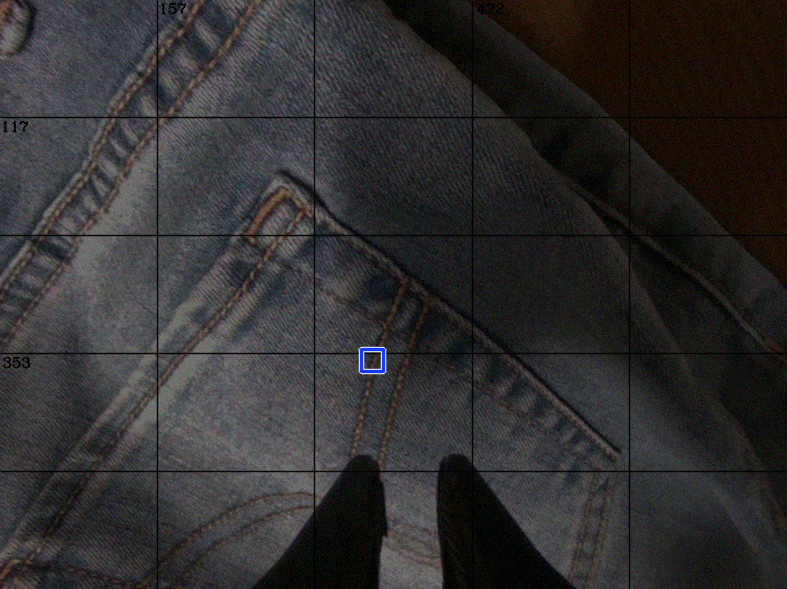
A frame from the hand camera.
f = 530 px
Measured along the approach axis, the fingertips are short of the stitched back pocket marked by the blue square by 26 mm.
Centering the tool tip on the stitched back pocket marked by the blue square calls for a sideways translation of 7 mm left.
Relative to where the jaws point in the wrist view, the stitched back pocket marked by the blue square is 9 mm up.
